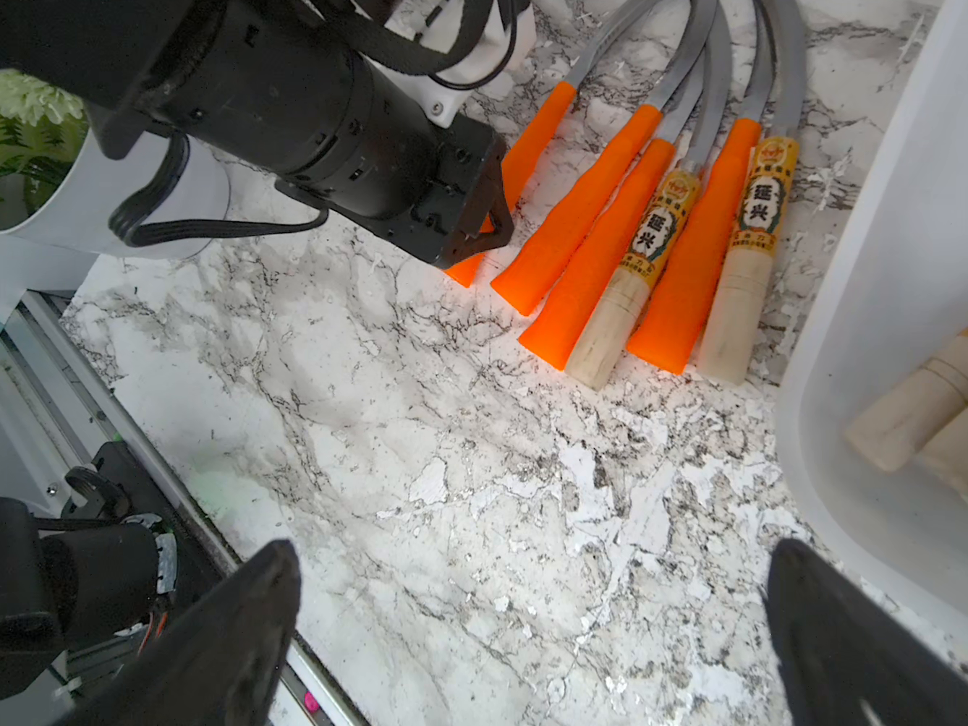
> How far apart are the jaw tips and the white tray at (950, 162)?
About 11.6 in straight-line.
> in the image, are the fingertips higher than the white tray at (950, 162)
No.
